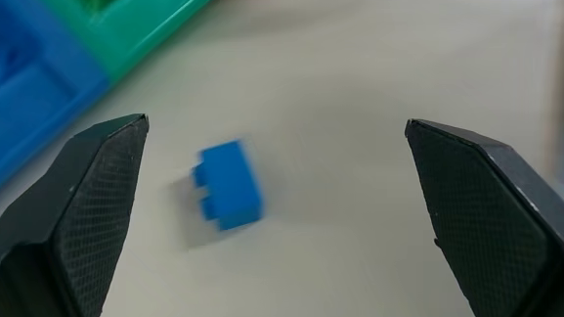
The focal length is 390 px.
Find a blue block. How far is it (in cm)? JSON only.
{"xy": [233, 203], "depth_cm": 15.5}
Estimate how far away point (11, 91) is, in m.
0.16
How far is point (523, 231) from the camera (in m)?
0.06
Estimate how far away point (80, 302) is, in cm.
6.3
